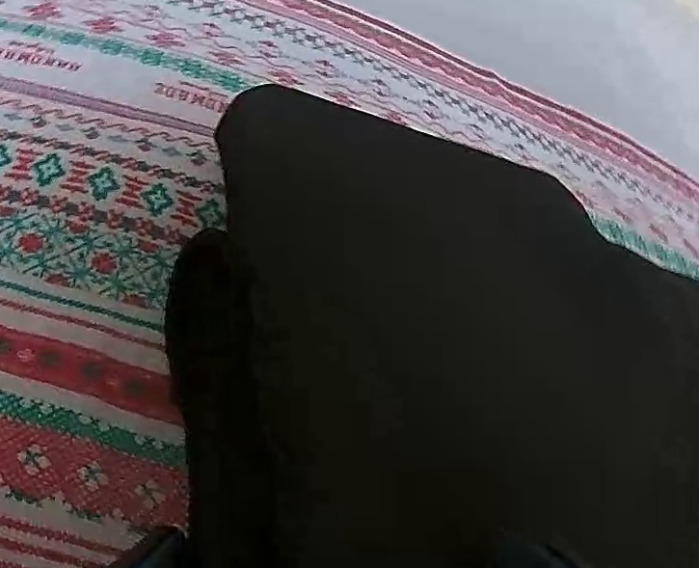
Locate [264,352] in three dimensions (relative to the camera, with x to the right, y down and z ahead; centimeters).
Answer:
(-2.1, 1.6, 17.3)

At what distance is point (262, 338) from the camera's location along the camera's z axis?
17.5 centimetres

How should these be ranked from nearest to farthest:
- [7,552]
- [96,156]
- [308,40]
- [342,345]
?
[7,552]
[342,345]
[96,156]
[308,40]

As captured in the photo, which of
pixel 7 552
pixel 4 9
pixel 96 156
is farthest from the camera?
pixel 4 9

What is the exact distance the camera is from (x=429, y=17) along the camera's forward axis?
0.48 m

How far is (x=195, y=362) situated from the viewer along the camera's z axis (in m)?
0.17

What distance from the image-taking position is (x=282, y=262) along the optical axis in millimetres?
196

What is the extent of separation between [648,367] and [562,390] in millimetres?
45

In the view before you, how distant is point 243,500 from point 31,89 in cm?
16.9

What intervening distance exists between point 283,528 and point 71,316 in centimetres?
7.7

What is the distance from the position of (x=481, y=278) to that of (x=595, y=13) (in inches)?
28.66

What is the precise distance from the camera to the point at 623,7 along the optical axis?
968 mm

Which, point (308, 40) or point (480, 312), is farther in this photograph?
point (308, 40)

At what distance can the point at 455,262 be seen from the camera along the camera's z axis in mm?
226

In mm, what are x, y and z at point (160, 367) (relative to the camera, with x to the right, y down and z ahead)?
(-47, 20, 174)

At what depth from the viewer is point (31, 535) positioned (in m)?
0.13

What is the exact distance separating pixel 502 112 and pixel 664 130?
0.26 metres

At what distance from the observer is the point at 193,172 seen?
236 millimetres

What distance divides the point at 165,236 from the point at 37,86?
0.09m

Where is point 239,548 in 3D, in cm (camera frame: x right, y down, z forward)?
(-2.3, 5.4, 14.1)

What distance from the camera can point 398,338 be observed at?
193 mm

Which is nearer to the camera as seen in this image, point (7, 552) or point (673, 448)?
point (7, 552)

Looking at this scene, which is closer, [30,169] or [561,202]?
[30,169]
